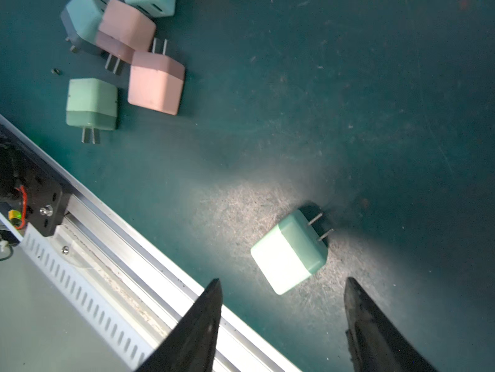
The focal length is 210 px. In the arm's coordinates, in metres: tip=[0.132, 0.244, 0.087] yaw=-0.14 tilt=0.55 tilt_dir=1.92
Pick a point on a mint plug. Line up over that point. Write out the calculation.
Mint plug: at (290, 254)
Spot straight below the gripper: (307, 255)
Offset right in the picture ≈ -0.011 m
Offset up in the picture ≈ 0.000 m
Picture right, in the arm's axes = (cos(yaw), sin(yaw)) = (cos(-0.14), sin(-0.14)) = (0.990, -0.140)
Picture up, in the arm's axes = (-sin(yaw), cos(yaw)) = (0.140, 0.990)
Move = offset right × picture right + offset up × picture up = -0.011 × (0.990, -0.140) + 0.000 × (0.140, 0.990) = (-0.011, 0.002) m
Goal = tip + move = (0.132, 0.244) + (-0.011, 0.002) = (0.121, 0.246) m
Length of the move = √((-0.011)² + 0.002²) = 0.011 m
Lined up to begin with (within 0.02 m)? 0.011 < 0.02, so yes
